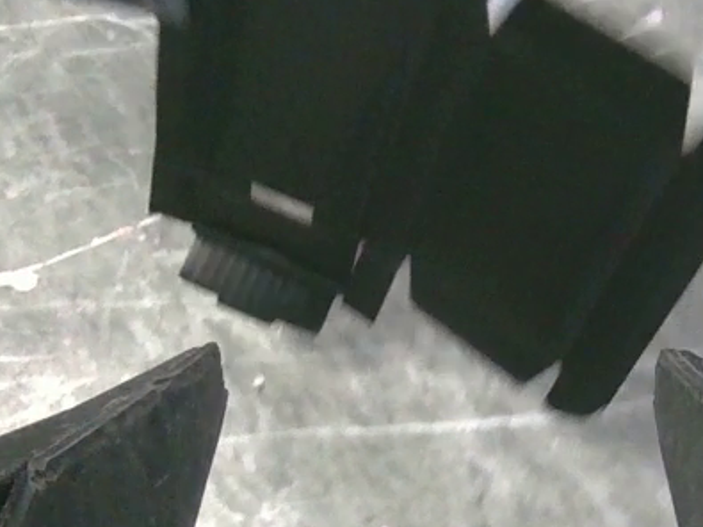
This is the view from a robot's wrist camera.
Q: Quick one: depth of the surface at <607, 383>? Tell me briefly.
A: Somewhere near 29.3 centimetres.
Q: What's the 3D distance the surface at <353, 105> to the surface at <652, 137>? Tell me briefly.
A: About 11.8 centimetres.
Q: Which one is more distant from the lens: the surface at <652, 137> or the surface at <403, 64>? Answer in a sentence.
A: The surface at <403, 64> is farther.
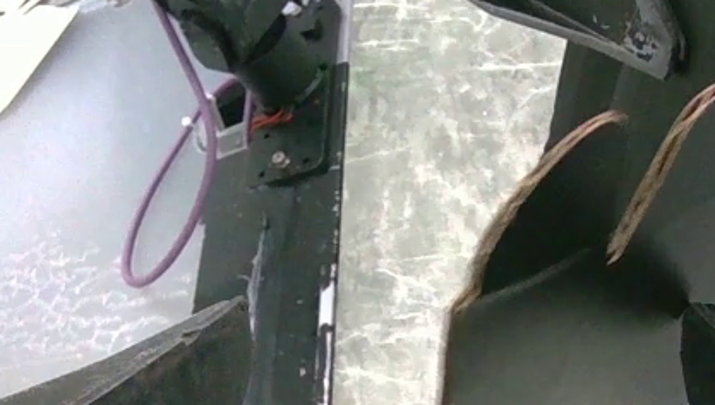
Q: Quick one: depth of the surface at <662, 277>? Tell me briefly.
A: Somewhere near 12.2 centimetres.
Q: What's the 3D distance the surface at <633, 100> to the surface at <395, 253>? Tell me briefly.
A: About 30.3 centimetres.
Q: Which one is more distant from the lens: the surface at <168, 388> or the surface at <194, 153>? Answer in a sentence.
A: The surface at <194, 153> is farther.
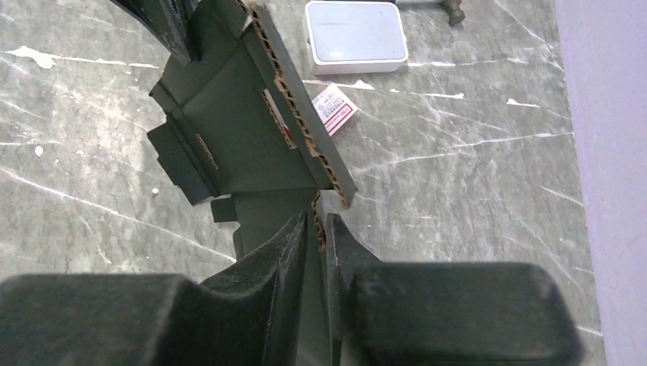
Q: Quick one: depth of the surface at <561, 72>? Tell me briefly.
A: Somewhere near 43.3 centimetres.
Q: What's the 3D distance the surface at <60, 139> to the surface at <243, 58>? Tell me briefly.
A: About 23.1 centimetres.
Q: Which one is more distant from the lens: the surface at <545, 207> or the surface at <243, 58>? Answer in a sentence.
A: The surface at <545, 207> is farther.
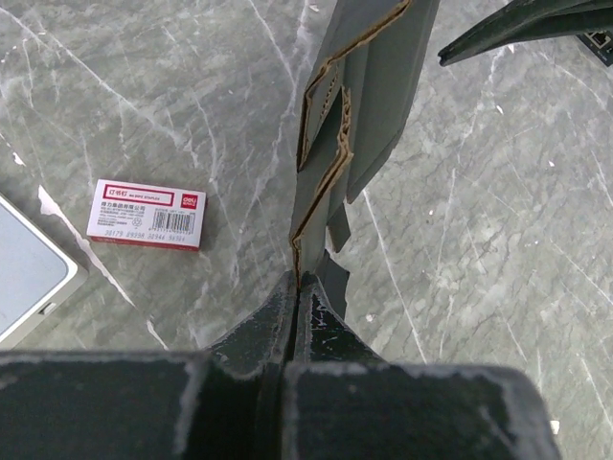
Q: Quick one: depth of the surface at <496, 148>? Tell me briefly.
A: Somewhere near 35.6 centimetres.
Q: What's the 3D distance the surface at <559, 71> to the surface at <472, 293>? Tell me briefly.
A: About 25.3 centimetres.
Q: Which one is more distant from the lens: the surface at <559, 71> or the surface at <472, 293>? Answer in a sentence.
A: The surface at <559, 71> is farther.
